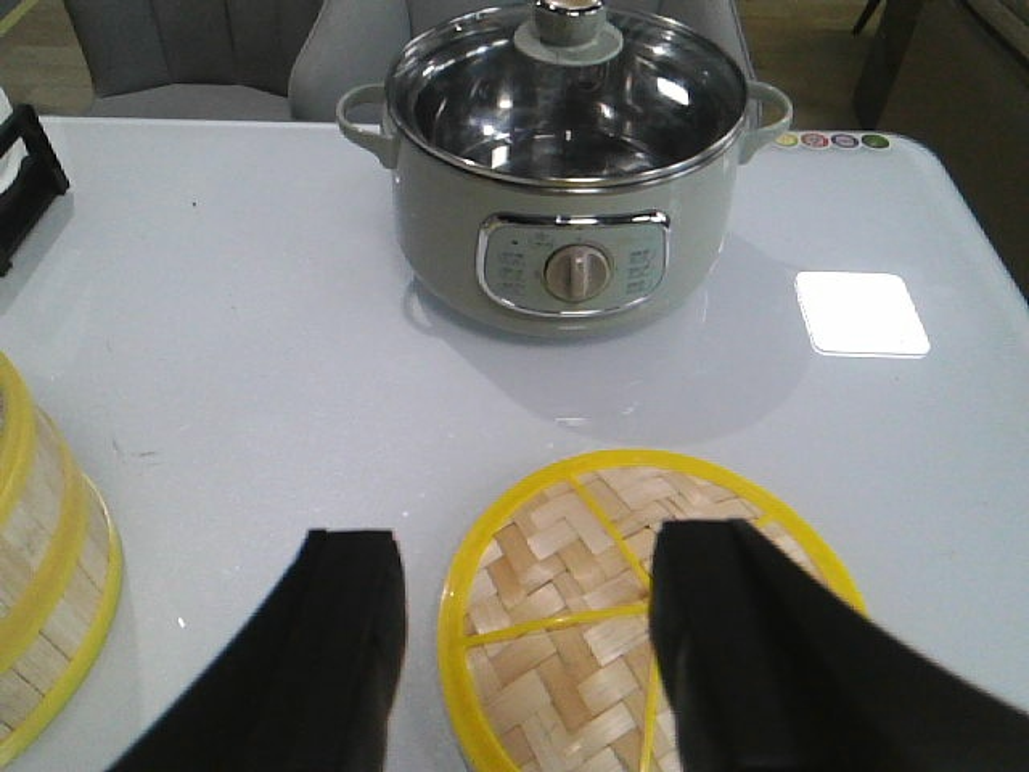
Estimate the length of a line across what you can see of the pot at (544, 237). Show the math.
True span: about 25.4 cm
Edge pixels: (391, 69), (720, 249)
Apparent span = sqrt((720 - 391)^2 + (249 - 69)^2) = 375 px
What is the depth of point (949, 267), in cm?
62.9
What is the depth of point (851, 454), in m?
0.503
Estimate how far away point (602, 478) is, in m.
0.460
